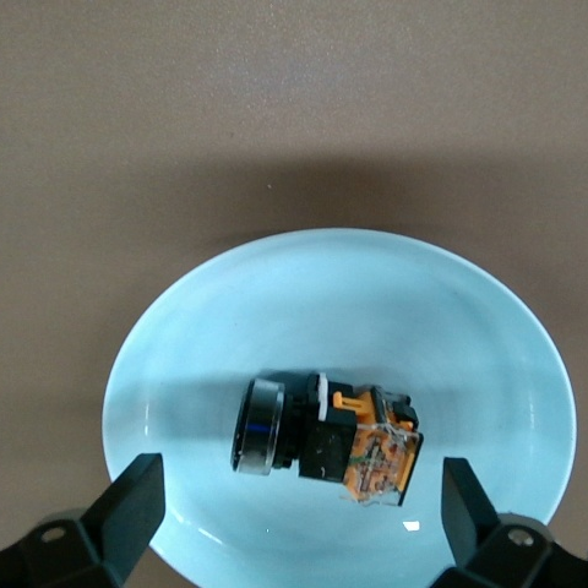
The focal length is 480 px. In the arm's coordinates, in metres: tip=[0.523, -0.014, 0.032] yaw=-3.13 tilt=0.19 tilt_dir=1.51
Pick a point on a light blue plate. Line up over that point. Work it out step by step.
Light blue plate: pixel (364, 306)
Going straight down, the gripper lands at: (309, 451)
Offset right in the picture ≈ 0.022 m
Offset up in the picture ≈ 0.047 m
Picture right, in the arm's axes = (cos(yaw), sin(yaw)) = (cos(-3.13), sin(-3.13)) = (-1.000, -0.012)
Picture up, in the arm's axes = (-sin(yaw), cos(yaw)) = (0.012, -1.000)
Move = offset right × picture right + offset up × picture up = 0.022 × (-1.000, -0.012) + 0.047 × (0.012, -1.000) = (-0.021, -0.047) m
New position = tip + move = (0.523, -0.014) + (-0.021, -0.047) = (0.502, -0.061) m
Length of the move = √((-0.021)² + (-0.047)²) = 0.051 m
Lined up to begin with (within 0.02 m)? 0.051 ≥ 0.02, so no
